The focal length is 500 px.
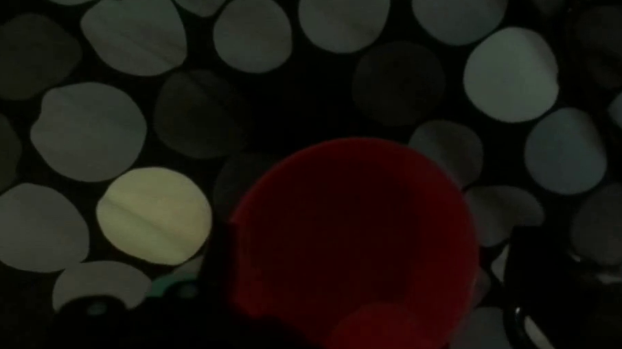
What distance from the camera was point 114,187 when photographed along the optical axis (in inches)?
9.97

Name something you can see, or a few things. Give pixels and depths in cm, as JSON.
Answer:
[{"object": "red bowl", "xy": [351, 215], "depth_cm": 26.4}]

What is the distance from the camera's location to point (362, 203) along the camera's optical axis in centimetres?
26.2

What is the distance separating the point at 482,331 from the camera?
0.912ft

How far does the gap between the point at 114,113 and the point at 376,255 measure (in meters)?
0.155

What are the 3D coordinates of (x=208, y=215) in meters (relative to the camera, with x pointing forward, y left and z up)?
(0.257, 0.053, -0.021)

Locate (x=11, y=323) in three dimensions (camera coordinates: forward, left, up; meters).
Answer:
(0.261, 0.163, -0.081)

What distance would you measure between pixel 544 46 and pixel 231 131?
0.157m

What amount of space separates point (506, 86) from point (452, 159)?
4.3 centimetres

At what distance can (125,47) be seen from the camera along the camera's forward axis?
254 mm

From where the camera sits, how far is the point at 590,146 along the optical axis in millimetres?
260

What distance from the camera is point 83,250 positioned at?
0.256 m

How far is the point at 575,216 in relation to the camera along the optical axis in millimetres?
265

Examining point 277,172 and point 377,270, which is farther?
point 377,270

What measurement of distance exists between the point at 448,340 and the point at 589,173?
10.9cm

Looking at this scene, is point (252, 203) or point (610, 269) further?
point (610, 269)

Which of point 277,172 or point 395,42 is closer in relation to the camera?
point 277,172

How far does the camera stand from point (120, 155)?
0.828ft
